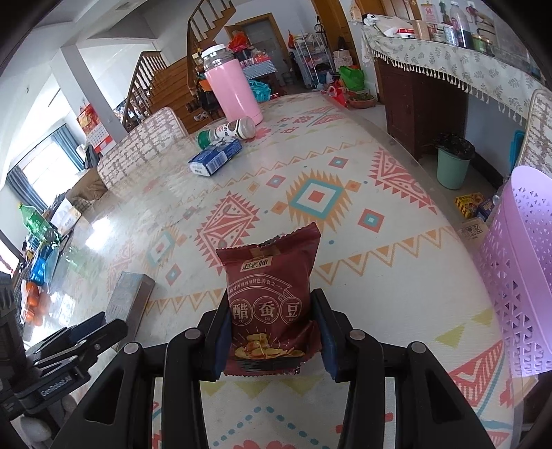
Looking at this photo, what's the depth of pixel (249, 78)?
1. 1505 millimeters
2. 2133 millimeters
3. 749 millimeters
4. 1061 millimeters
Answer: 2
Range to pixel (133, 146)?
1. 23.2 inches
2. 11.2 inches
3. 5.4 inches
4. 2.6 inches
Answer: 1
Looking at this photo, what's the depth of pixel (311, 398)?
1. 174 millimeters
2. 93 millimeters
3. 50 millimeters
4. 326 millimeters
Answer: 2
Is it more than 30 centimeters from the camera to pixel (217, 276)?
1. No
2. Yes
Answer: 1
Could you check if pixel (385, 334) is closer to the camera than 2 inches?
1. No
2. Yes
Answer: 1
